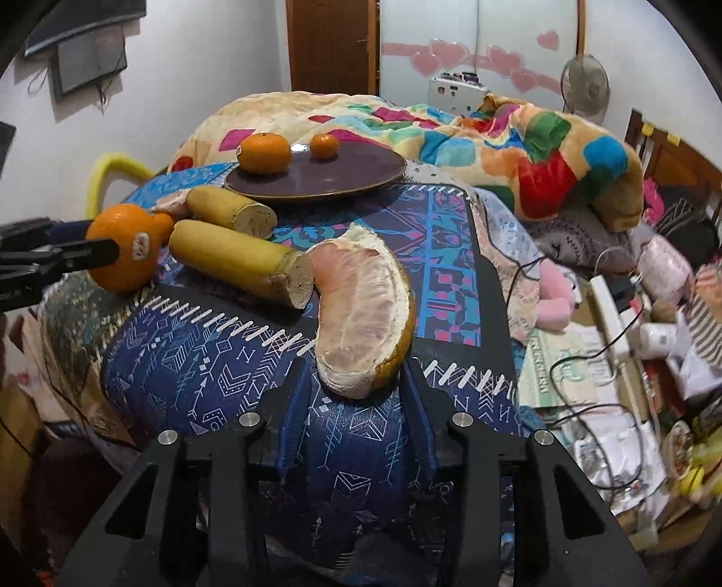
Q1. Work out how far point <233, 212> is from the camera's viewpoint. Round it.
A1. around 18 centimetres

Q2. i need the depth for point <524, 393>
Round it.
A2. around 29 centimetres

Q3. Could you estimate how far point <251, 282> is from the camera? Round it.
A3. around 15 centimetres

